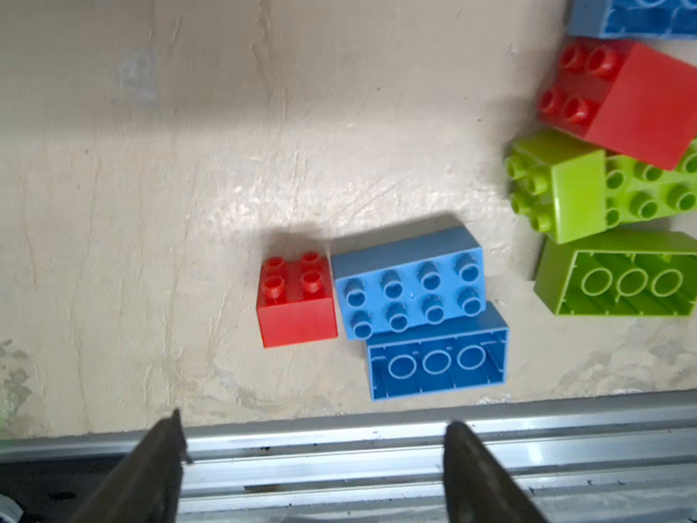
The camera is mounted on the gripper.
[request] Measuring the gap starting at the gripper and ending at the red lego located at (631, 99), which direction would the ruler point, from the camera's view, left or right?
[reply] right
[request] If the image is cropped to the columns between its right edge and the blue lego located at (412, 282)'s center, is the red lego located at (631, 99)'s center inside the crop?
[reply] yes
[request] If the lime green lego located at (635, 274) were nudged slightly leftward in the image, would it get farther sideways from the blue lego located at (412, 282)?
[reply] no
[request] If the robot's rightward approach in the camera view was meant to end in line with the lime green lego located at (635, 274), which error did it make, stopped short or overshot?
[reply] stopped short
